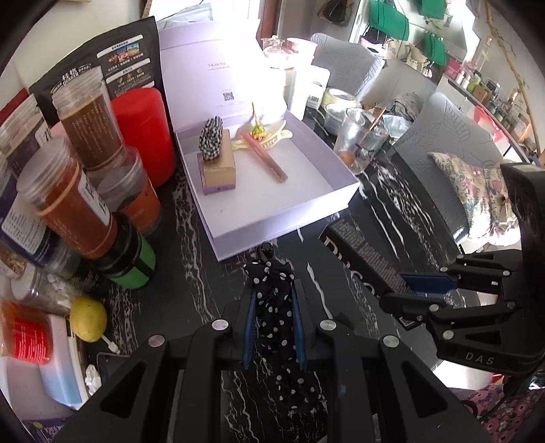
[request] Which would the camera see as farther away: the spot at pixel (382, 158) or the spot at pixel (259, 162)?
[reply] The spot at pixel (382, 158)
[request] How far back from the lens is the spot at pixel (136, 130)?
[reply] 20.4 centimetres
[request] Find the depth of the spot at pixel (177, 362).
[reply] 6.3 centimetres
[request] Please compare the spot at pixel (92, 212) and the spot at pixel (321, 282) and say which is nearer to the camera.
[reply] The spot at pixel (92, 212)
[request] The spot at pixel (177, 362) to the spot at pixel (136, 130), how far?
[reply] 26.7 centimetres
